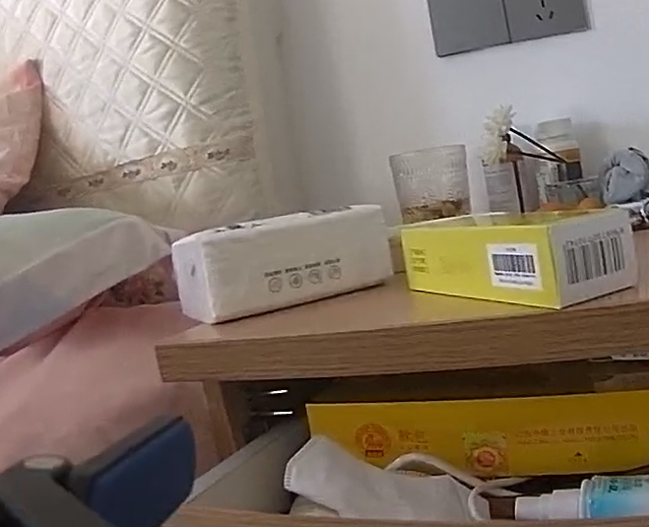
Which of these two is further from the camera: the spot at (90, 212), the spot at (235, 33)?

the spot at (235, 33)

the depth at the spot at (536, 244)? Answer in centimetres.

32.8 centimeters

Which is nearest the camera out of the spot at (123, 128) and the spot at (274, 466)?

the spot at (274, 466)

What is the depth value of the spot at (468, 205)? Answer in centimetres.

70.5 centimeters

